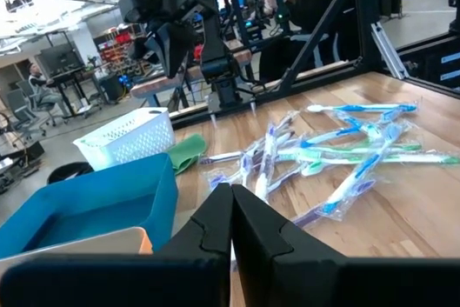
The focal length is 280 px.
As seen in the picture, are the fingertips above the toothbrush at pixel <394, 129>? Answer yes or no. no
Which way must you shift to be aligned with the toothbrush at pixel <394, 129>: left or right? right
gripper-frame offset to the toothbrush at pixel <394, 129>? right 25.8 cm, down 4.9 cm and forward 29.3 cm
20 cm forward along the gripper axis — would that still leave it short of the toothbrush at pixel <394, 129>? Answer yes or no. yes
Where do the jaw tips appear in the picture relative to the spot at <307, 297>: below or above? above
